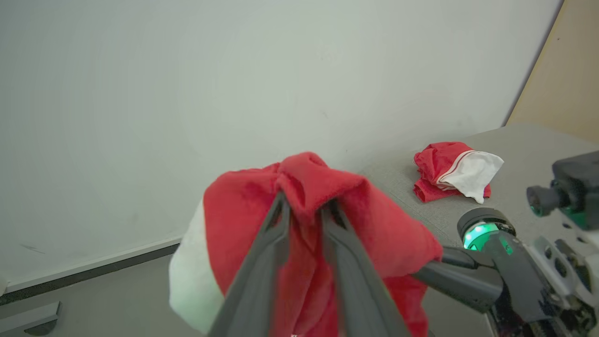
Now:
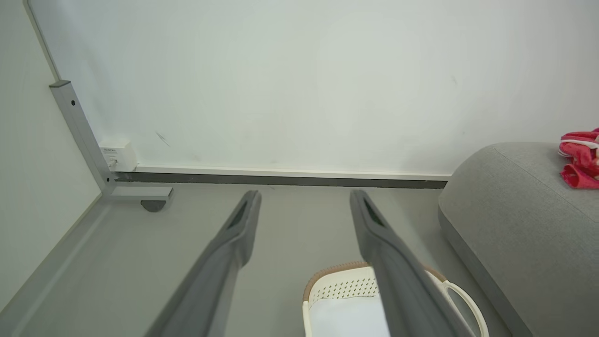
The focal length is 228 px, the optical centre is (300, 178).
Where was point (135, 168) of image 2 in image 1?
[6, 290]
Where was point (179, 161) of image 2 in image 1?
[61, 263]
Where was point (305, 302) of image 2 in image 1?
out of view
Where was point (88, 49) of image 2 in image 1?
out of view
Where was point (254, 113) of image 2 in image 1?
[136, 191]
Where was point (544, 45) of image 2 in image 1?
[386, 71]
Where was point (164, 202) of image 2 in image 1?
[54, 321]
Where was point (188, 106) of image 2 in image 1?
[50, 205]
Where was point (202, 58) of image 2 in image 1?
[50, 154]
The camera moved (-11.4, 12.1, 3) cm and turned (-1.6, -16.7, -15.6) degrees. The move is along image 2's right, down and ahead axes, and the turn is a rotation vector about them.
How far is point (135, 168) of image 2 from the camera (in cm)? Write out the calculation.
In image 1: (6, 290)
Lens distortion: too large to triangulate
Depth by eye ≈ 76.6 cm
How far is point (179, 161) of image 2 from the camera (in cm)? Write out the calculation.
In image 1: (61, 263)
Lens distortion: too large to triangulate
Depth by eye ≈ 78.9 cm
